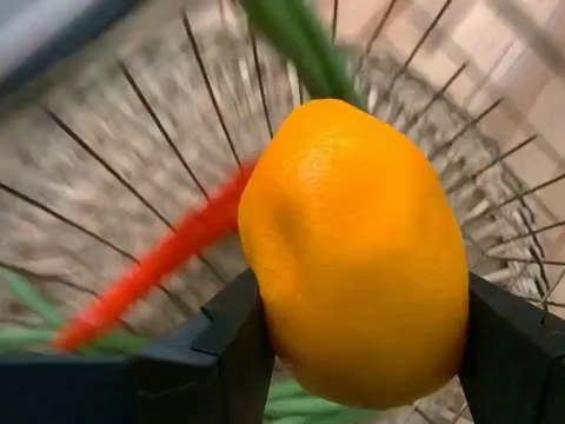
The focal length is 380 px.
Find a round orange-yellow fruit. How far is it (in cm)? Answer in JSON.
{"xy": [351, 239], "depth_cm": 7.5}
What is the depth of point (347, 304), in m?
0.075
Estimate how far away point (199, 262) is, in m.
0.241
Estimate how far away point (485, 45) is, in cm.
32.2
